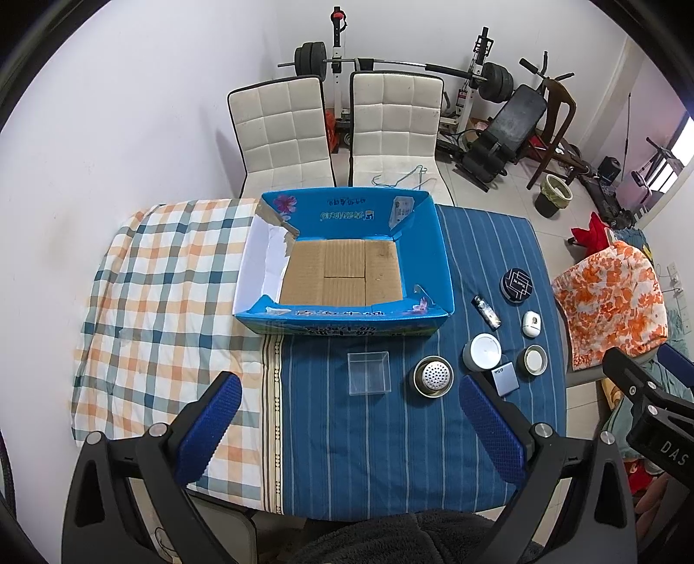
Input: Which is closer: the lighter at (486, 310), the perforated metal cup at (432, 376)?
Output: the perforated metal cup
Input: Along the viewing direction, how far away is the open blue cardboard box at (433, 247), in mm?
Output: 433 millimetres
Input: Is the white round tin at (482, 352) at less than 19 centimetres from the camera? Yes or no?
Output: no
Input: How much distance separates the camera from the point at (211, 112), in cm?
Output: 80.9 centimetres
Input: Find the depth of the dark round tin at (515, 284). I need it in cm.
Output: 48.8 centimetres
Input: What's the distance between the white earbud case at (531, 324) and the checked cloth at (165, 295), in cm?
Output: 76.1 centimetres
